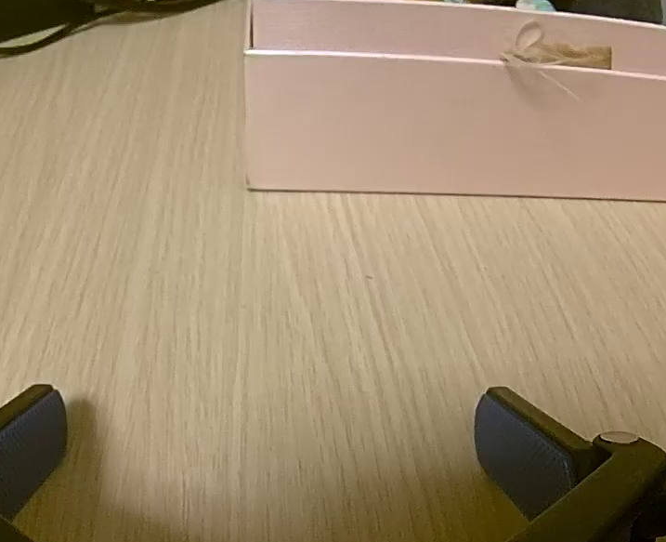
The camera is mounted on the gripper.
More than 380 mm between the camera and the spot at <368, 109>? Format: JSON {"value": false}
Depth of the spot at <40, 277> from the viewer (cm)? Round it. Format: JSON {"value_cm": 20}
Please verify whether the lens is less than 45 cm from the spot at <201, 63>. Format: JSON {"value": true}
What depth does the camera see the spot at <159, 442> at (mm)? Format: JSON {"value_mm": 158}
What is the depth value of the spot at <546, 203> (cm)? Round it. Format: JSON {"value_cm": 24}
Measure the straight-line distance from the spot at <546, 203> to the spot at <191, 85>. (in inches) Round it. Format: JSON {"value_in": 6}
